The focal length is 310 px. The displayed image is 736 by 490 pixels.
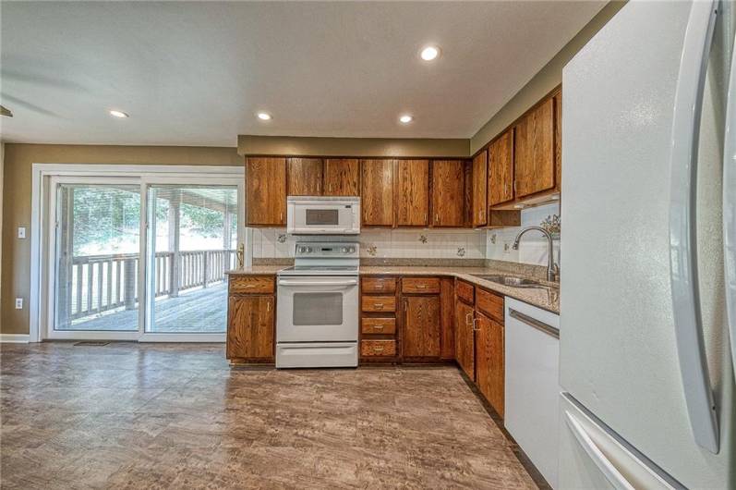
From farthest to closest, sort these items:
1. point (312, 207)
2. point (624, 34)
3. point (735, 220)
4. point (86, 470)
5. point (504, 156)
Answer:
point (312, 207) > point (504, 156) > point (86, 470) > point (624, 34) > point (735, 220)

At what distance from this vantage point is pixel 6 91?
235 centimetres

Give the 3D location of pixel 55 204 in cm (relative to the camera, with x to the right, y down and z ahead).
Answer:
(-373, -48, 365)

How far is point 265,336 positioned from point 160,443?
3.80 ft

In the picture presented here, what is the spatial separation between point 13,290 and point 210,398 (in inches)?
127

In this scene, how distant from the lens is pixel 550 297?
1582mm

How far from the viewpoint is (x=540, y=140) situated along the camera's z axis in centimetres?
197

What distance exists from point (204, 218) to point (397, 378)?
283 centimetres

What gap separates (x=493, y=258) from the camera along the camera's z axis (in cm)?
332

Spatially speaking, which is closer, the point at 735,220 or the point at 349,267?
the point at 735,220

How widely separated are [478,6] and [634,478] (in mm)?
1838

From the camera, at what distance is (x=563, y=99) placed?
0.94 meters

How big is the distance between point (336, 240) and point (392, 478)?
230cm

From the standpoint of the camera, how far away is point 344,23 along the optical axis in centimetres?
160

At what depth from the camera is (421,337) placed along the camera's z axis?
2893 millimetres

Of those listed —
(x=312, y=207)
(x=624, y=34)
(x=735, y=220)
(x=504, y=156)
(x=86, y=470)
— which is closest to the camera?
(x=735, y=220)

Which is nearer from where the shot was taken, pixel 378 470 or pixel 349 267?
pixel 378 470

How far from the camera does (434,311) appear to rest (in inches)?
114

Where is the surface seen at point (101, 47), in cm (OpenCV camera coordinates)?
(-158, -117, 181)

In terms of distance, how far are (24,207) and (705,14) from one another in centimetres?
547

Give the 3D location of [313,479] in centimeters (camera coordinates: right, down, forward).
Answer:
(-28, 118, 154)

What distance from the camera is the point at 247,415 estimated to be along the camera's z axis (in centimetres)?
209

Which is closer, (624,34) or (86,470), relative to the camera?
(624,34)
